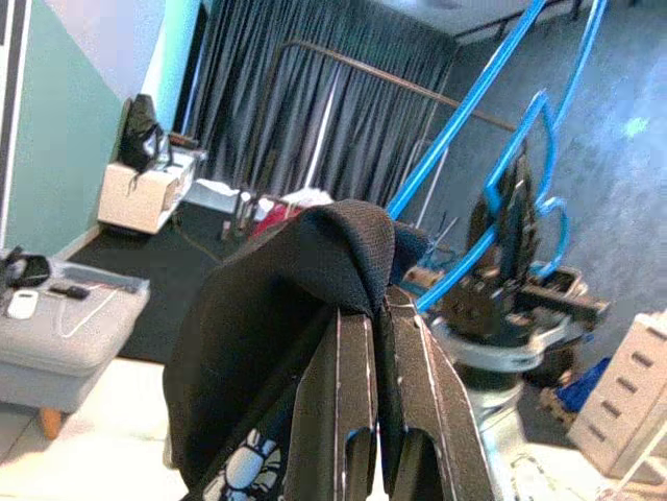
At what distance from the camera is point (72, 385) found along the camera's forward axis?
99.2 centimetres

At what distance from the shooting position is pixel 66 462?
1010mm

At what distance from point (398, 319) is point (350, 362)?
0.052 feet

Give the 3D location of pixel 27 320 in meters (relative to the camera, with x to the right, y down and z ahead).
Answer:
(-0.724, 0.167, 0.992)

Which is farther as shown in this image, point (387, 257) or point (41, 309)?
point (41, 309)

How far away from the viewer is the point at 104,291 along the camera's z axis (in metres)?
1.220

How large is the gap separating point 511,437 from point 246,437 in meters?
0.223

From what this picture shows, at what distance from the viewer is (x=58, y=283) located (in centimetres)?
115.7

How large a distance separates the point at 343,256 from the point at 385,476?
0.041 metres

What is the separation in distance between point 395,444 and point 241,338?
0.184 ft

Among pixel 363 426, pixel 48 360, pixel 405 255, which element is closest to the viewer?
pixel 363 426

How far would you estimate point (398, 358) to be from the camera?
0.241 ft

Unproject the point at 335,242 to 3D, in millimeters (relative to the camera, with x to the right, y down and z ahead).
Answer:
(0, -1, 90)

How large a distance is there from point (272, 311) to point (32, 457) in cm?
121.8

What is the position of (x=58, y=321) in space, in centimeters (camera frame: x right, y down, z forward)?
(-67.5, 17.6, 102.9)

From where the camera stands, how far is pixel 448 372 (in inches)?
2.94

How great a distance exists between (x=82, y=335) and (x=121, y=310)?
6.22 inches

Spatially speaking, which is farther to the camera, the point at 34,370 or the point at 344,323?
the point at 34,370

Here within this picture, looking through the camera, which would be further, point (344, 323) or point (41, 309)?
point (41, 309)

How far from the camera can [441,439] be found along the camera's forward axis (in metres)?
0.061

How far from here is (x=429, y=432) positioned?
0.062m

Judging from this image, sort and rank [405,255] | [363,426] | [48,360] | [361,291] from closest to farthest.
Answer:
[363,426] < [361,291] < [405,255] < [48,360]

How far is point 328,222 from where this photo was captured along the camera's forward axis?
91 millimetres
